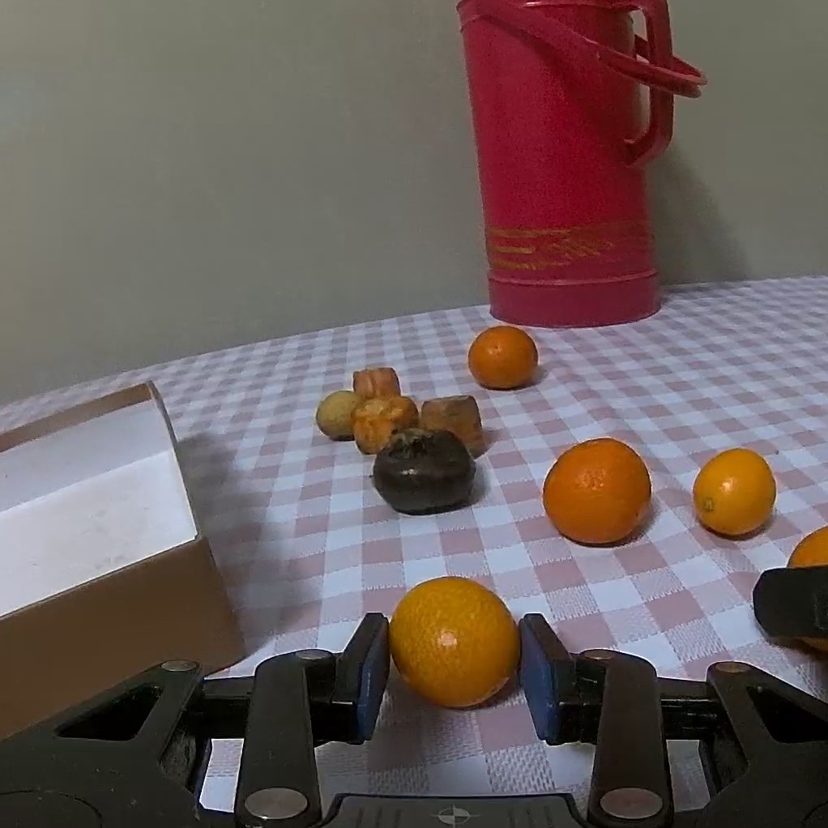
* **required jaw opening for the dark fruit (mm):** 41
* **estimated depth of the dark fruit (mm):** 239
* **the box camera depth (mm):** 239
